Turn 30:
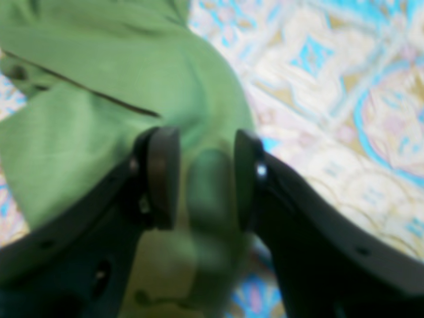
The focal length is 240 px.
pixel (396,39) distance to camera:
18 centimetres.
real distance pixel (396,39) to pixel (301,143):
10 centimetres.
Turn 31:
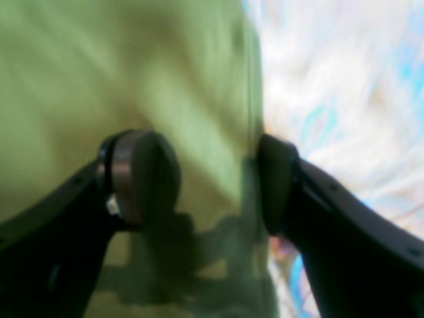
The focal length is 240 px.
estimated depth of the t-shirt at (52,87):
12 centimetres.
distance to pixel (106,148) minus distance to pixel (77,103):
-3 centimetres.
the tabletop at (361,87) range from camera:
13 centimetres.
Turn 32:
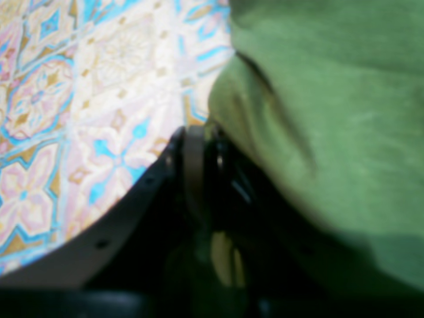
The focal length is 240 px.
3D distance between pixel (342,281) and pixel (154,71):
17 centimetres.
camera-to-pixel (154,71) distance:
17 centimetres.
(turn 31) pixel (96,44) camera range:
12 centimetres.
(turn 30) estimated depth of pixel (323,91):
18 centimetres.
